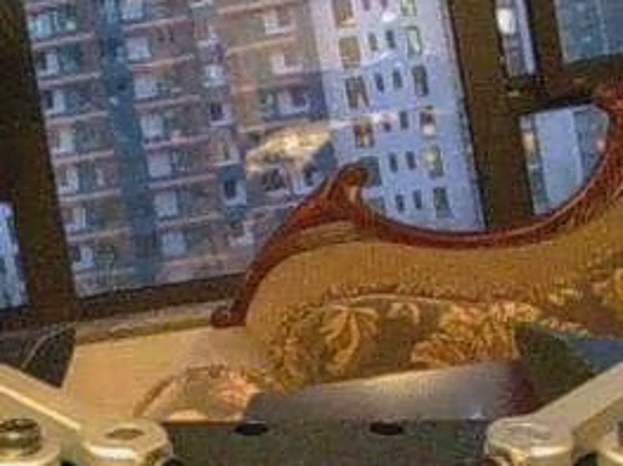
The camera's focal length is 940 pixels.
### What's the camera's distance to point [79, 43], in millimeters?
around 2603 mm

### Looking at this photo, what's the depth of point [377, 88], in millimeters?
around 2643 mm

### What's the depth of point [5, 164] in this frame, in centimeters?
around 266.0 cm

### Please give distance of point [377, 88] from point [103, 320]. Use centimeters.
around 104.6 cm

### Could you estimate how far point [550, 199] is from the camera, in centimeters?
around 266.7 cm

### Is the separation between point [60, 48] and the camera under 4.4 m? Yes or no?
yes

